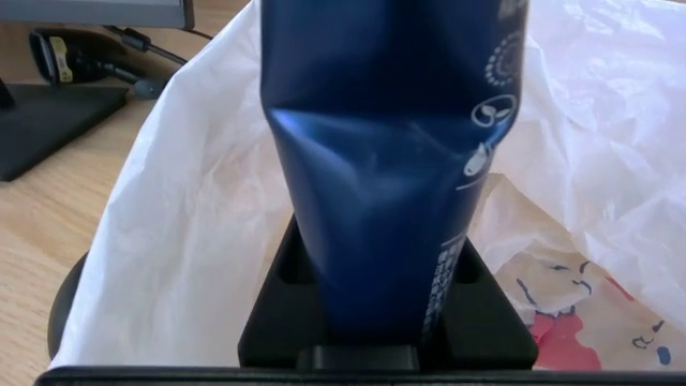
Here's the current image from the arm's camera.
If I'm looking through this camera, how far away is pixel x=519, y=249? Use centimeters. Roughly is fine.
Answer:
20 cm
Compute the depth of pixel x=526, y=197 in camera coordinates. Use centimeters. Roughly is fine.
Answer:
19 cm
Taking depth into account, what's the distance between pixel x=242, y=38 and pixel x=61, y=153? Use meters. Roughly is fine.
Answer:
0.28 m
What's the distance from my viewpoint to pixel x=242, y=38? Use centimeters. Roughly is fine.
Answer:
12 cm
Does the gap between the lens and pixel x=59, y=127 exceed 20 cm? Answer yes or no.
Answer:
yes
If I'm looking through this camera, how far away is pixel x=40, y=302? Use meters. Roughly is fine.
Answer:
0.18 m
